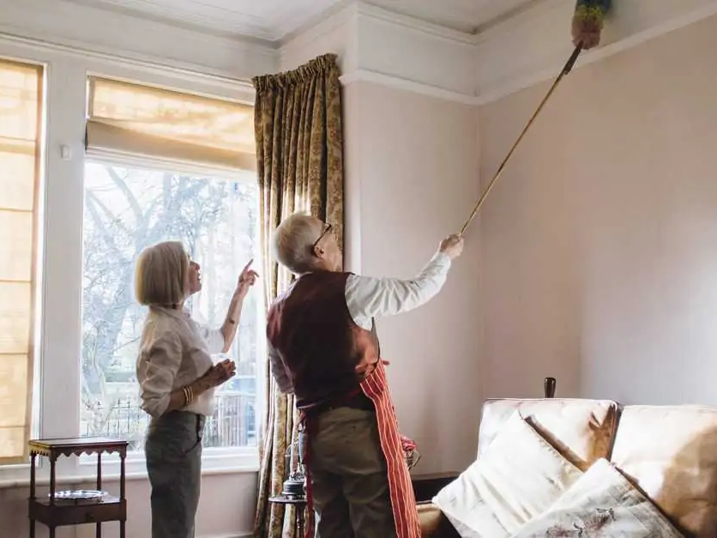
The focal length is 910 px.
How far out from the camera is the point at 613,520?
9.37 ft

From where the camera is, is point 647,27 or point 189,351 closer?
point 189,351

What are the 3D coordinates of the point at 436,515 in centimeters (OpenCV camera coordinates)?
(29, 91, 336)

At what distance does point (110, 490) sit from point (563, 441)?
205cm

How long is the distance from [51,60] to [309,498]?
2.47 metres

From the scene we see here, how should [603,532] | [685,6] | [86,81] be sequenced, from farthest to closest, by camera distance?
[86,81]
[685,6]
[603,532]

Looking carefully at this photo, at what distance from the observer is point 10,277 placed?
158 inches

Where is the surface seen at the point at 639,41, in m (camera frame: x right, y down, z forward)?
(1.19, -0.97, 3.83)

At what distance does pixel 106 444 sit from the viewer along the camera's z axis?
12.1 feet

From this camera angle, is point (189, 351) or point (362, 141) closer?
point (189, 351)

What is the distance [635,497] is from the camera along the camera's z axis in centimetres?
289

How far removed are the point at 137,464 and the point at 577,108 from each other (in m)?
2.60

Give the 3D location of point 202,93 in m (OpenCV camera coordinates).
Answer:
(-0.79, -0.89, 4.61)

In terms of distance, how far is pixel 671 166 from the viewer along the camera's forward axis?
366 centimetres

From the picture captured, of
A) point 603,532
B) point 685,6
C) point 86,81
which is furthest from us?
point 86,81

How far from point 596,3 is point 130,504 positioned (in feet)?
9.90

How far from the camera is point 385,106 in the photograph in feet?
14.5

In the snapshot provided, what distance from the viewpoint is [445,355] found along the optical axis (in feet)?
14.8

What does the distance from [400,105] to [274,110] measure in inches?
25.7

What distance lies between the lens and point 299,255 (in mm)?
2891

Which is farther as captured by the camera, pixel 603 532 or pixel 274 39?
pixel 274 39

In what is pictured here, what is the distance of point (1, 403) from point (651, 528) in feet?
8.82

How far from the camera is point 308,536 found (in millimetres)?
3041
